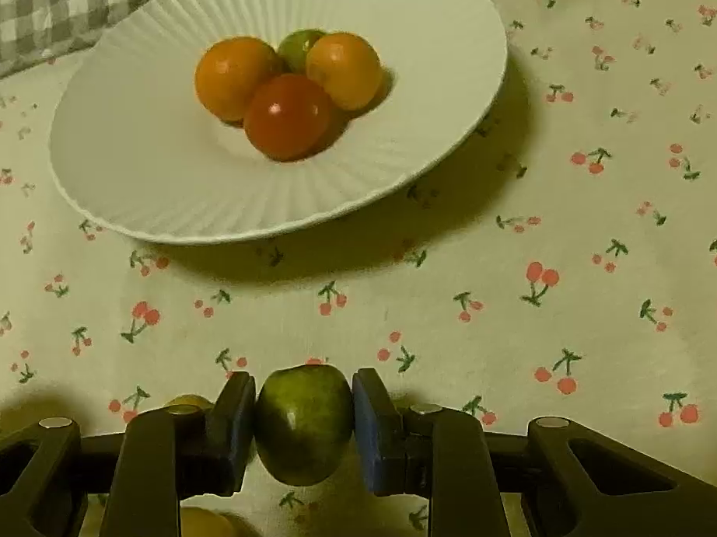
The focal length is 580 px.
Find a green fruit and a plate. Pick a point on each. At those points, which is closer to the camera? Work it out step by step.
Green fruit: pixel (303, 411), depth ≈ 12.3 cm
Plate: pixel (143, 158), depth ≈ 25.5 cm
Depths: 12.3 < 25.5
Closer to the camera: green fruit
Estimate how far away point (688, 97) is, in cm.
23.1
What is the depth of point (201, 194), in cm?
23.3
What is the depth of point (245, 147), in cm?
26.8
